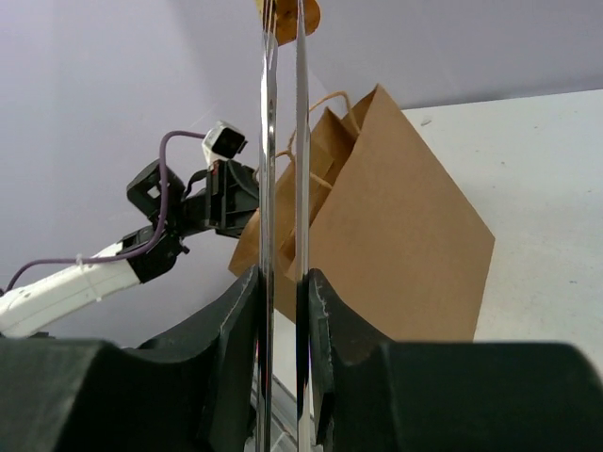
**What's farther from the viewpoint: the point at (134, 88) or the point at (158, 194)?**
the point at (134, 88)

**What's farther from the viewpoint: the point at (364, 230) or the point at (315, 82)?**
the point at (315, 82)

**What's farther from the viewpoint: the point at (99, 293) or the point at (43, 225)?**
the point at (43, 225)

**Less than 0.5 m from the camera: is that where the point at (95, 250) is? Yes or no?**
no

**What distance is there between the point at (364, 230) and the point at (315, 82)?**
0.807 m

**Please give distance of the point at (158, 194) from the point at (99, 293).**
0.168 m

